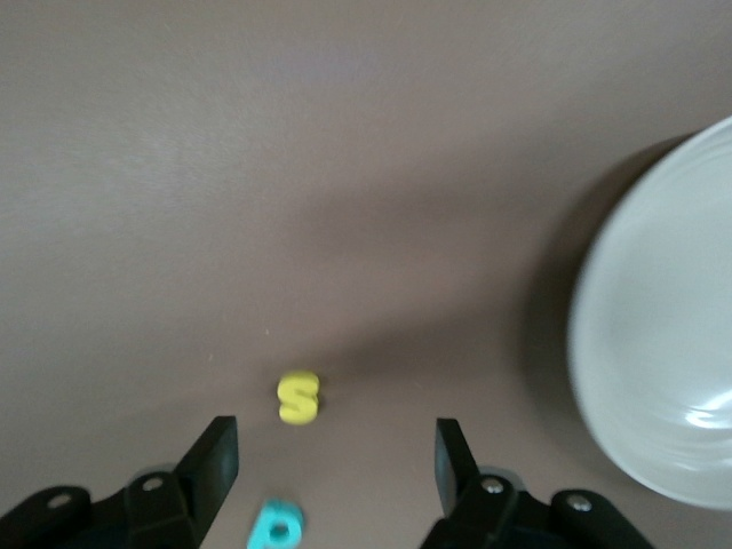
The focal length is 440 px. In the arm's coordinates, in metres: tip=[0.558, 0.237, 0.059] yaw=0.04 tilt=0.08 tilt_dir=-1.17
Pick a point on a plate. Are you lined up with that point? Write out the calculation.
Plate: pixel (649, 332)
Spot straight below the gripper: (342, 370)
Offset right in the image ~ 0.155 m
Offset up in the image ~ 0.017 m
Image right, in the arm's axes = (cos(yaw), sin(yaw)) = (cos(0.04), sin(0.04)) = (0.999, 0.040)
Image up, in the arm's axes = (-sin(yaw), cos(yaw)) = (-0.040, 0.999)
Move = offset right * image right + offset up * image up = 0.155 * (0.999, 0.040) + 0.017 * (-0.040, 0.999) = (0.154, 0.023) m
New position = tip + move = (0.558, 0.237) + (0.154, 0.023) = (0.712, 0.260) m
Length of the move = sqrt(0.154**2 + 0.023**2) = 0.156 m
Lined up (within 0.02 m)? 0.156 >= 0.02, so no
